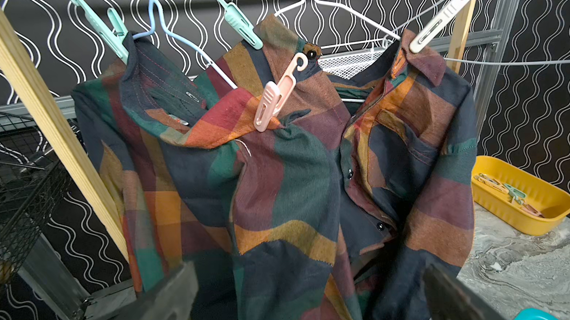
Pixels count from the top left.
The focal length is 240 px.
Treated as a south-up map, would the pink clothespin located at 277,91 lie to the south of the mint clothespin located at 236,19? no
Would the mint clothespin located at 236,19 lead if the mint clothespin located at 236,19 and the pink clothespin located at 277,91 got reeled in toward the camera together? no
A caption banner slides in from one edge of the photo. From which edge, bottom or top, must it come to cover the mint clothespin located at 236,19 before the pink clothespin located at 277,91? top
